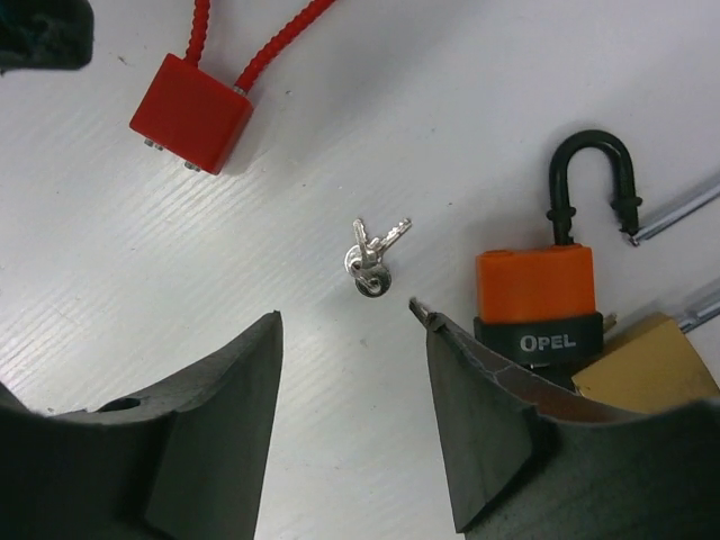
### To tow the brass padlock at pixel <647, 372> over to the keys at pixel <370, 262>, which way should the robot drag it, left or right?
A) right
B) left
B) left

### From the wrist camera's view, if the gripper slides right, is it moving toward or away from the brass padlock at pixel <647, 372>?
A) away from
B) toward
B) toward

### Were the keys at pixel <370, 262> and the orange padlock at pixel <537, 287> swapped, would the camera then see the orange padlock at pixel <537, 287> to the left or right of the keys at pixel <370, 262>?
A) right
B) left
B) left

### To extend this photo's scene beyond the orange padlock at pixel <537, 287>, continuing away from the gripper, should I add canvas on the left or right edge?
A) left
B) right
B) right

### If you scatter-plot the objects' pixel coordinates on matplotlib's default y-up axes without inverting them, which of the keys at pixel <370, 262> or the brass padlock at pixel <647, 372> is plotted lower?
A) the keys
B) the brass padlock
A) the keys

